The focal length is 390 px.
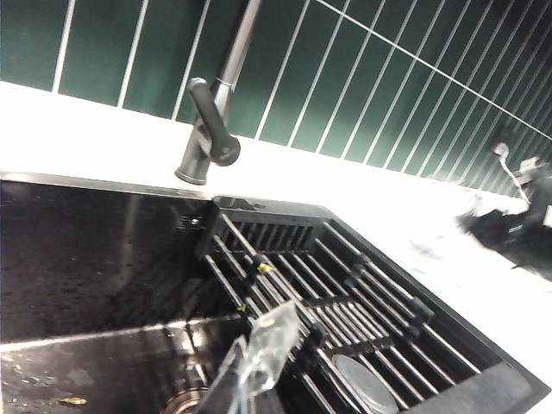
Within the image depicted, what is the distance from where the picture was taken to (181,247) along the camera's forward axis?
20.20 inches

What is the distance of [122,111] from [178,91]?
8.3 centimetres

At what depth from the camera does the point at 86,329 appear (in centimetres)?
49.4

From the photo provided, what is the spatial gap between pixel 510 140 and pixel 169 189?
1111mm

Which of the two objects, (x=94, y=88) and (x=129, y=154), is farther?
(x=129, y=154)

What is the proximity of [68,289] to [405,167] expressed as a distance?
792 mm

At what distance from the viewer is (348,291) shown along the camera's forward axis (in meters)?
0.571

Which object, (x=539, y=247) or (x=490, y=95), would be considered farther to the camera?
(x=490, y=95)

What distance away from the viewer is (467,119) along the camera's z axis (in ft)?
3.366

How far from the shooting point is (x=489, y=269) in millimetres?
742

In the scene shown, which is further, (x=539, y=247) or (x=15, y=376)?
(x=539, y=247)

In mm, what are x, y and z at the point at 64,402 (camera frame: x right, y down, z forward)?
(-232, 206, 416)

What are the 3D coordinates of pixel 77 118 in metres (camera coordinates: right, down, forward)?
(-0.259, -0.112, 0.494)

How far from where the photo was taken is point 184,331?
57.1 centimetres

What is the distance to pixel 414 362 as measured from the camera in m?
0.483

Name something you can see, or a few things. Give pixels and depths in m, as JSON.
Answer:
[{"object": "black rack", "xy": [346, 302], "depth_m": 0.550}]

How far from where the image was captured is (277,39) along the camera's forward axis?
1.992 feet

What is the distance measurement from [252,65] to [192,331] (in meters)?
0.412
